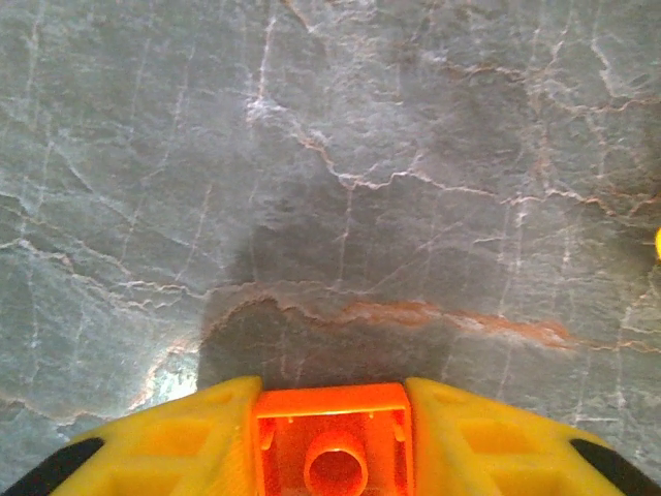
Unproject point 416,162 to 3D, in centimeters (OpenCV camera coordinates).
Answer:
(1.8, -1.8, 8.9)

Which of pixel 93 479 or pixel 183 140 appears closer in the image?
pixel 93 479

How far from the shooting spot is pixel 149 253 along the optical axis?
9.1 centimetres

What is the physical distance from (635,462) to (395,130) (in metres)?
0.096

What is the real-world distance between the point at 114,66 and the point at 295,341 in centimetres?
7.3

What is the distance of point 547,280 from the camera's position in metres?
0.091

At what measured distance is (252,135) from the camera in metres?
0.089

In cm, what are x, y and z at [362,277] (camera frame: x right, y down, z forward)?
(0.6, 0.7, 9.1)

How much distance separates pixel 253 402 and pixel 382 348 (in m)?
0.031

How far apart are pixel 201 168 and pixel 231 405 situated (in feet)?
0.165

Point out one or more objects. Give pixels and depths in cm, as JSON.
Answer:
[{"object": "orange brick", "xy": [333, 455], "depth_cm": 8.9}]

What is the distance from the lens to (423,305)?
9.2 centimetres

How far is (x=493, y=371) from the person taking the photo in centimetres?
9.3

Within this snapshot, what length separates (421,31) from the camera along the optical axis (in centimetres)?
8.7

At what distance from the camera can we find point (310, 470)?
0.085m

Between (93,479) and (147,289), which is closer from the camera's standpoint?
(93,479)

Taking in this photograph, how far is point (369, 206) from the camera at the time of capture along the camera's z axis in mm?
90
